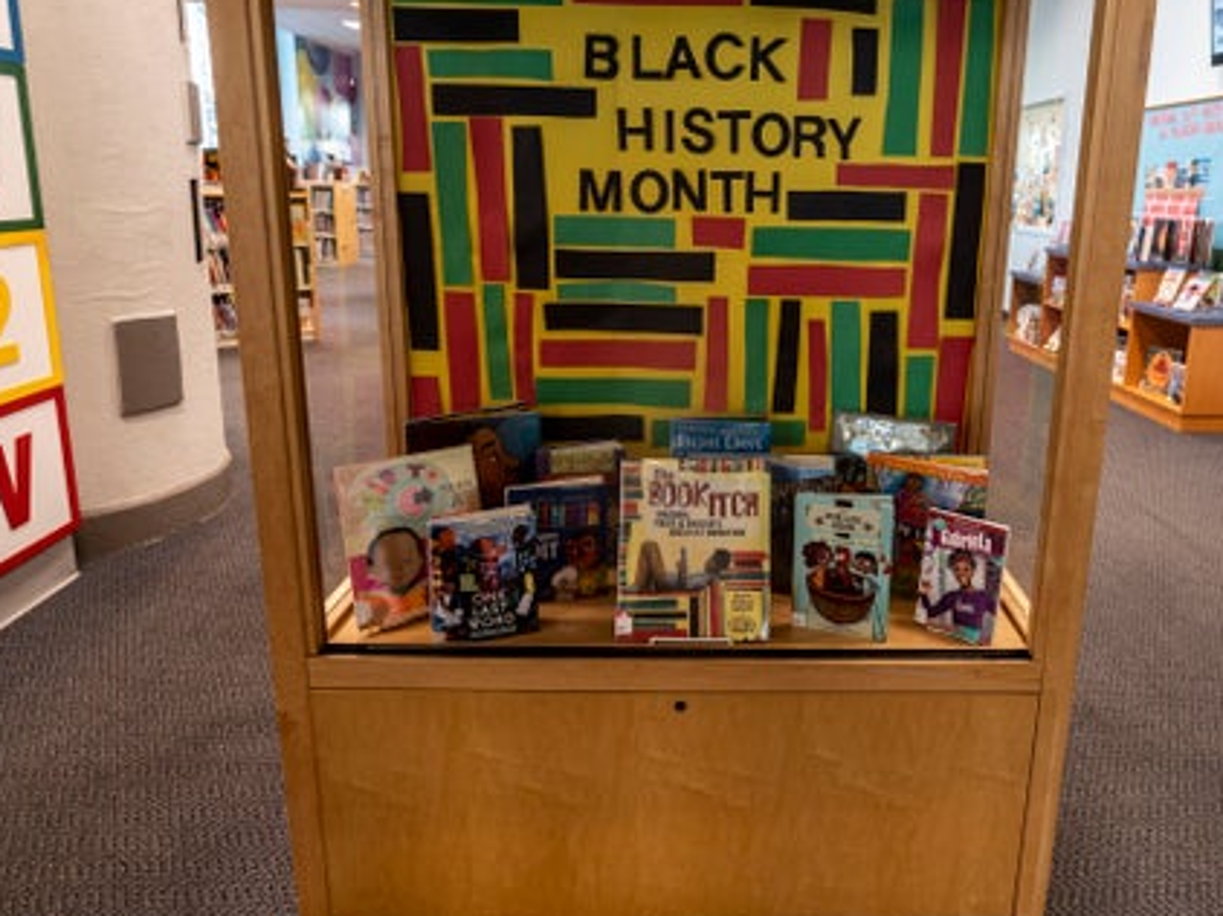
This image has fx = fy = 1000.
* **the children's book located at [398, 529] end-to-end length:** 10.6 inches
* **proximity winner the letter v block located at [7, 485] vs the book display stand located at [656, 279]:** the book display stand
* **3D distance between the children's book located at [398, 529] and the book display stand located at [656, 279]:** 21.0 inches
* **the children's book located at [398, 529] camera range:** 57.2 inches
